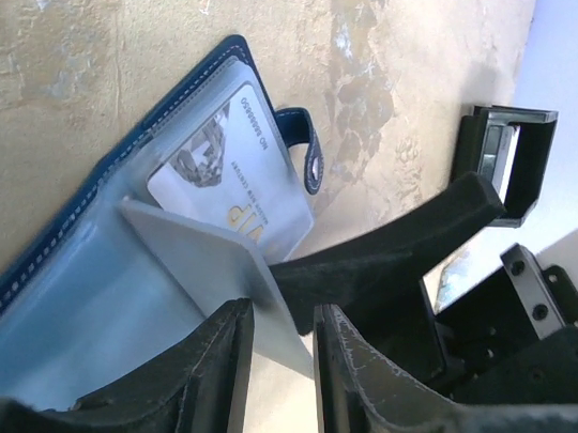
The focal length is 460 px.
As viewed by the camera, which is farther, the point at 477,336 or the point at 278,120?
the point at 278,120

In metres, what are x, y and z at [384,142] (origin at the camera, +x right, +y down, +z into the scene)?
(0.069, -0.052, 0.328)

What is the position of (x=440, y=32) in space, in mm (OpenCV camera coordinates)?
(123, -149, 373)

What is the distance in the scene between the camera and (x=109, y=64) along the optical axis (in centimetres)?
14.2

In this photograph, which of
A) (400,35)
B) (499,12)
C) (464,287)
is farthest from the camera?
(464,287)

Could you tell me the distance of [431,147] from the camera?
0.423 meters

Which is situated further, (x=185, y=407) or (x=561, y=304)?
(x=561, y=304)

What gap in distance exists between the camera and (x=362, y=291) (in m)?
0.189

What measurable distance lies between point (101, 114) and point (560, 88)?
77.5 cm

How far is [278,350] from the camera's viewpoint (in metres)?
0.172

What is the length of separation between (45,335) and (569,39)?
830mm

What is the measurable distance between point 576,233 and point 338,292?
3.58 inches

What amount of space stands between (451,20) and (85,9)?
34.0 cm

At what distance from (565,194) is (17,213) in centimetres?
78.4

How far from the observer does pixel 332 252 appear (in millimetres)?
186

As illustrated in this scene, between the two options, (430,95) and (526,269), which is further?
(430,95)

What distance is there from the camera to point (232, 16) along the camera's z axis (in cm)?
18.0

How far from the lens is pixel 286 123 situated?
0.216 m

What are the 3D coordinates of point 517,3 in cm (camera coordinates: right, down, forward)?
(29.3, -27.2, 58.4)

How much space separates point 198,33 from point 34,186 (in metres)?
0.078

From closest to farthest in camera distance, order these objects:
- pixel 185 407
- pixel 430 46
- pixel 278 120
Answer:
pixel 185 407 < pixel 278 120 < pixel 430 46

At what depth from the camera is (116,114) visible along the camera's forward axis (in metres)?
0.147

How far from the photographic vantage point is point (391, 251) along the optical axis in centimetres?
17.9
